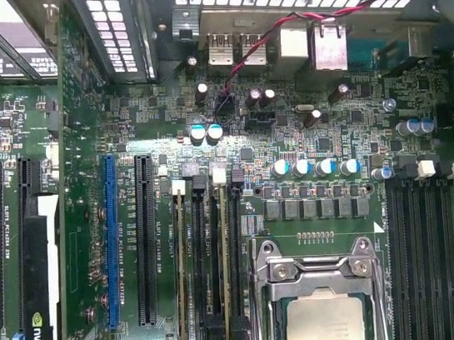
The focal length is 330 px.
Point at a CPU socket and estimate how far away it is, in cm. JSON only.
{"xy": [326, 323], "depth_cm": 17.9}
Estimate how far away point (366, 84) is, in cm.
19.6
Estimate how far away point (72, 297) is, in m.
0.12
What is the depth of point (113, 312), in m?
0.17
